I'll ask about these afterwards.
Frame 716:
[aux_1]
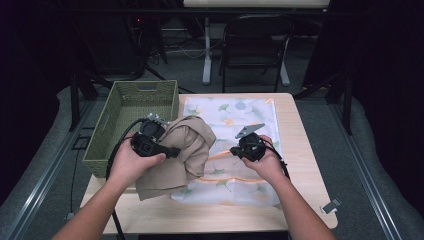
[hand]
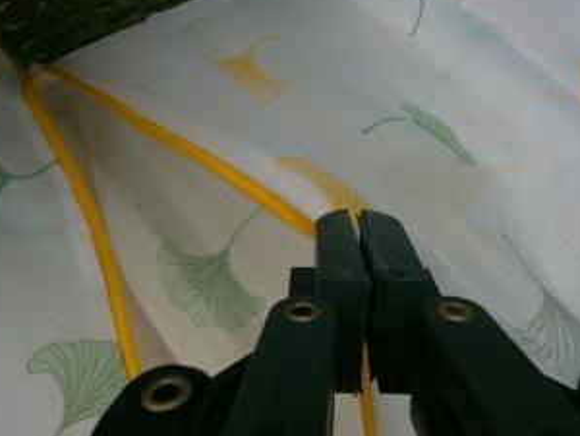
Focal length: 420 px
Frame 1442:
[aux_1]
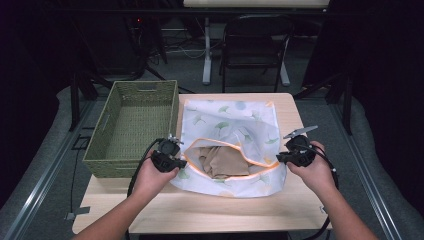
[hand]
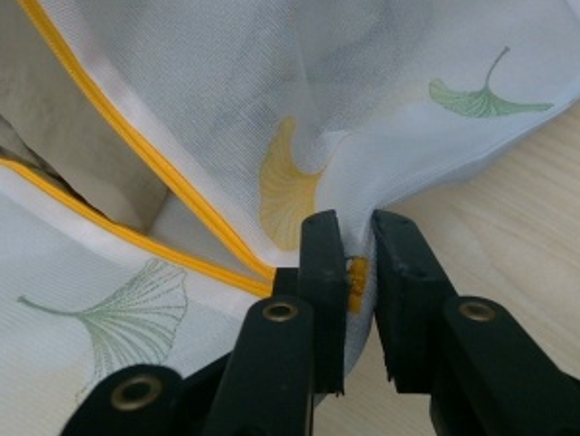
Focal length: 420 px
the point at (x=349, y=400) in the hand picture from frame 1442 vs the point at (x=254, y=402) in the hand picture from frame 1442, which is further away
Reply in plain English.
Measured from the camera, the farther of the point at (x=349, y=400) in the hand picture from frame 1442 and the point at (x=254, y=402) in the hand picture from frame 1442 is the point at (x=349, y=400) in the hand picture from frame 1442.
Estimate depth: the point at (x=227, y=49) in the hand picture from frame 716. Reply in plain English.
Looking through the camera, the point at (x=227, y=49) in the hand picture from frame 716 is about 25.2 centimeters away.
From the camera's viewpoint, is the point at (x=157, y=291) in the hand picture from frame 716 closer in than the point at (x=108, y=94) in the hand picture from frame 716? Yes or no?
Yes.
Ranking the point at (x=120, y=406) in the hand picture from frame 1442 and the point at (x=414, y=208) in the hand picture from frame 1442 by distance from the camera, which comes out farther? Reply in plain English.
Comparing the point at (x=414, y=208) in the hand picture from frame 1442 and the point at (x=120, y=406) in the hand picture from frame 1442, the more distant object is the point at (x=414, y=208) in the hand picture from frame 1442.
